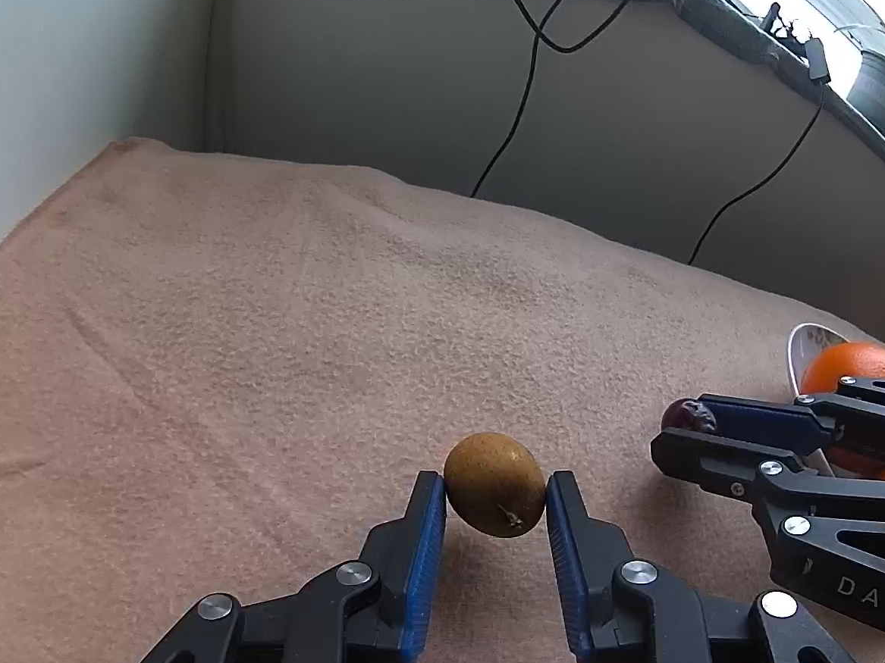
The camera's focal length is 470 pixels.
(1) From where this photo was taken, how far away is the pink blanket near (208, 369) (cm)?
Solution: Roughly 13.8 centimetres
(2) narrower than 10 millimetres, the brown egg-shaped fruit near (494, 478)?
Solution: No
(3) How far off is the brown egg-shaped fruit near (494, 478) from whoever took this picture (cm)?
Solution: Roughly 11.5 centimetres
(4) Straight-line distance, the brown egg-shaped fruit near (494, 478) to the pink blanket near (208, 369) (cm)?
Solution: Roughly 10.5 centimetres
